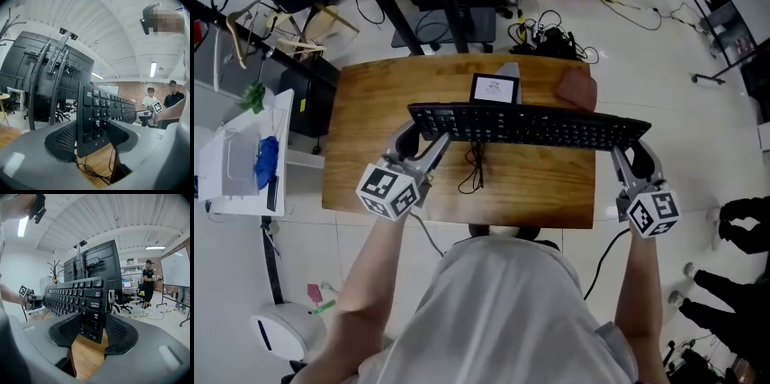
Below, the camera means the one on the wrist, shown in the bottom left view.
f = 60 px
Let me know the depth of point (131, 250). 230.5 centimeters
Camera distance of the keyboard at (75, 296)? 11.3 centimeters
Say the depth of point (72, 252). 240.4 centimeters
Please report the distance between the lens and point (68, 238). 150.8 centimeters
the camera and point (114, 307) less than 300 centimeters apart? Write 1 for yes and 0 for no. 1
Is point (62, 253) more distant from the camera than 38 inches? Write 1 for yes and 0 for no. 1
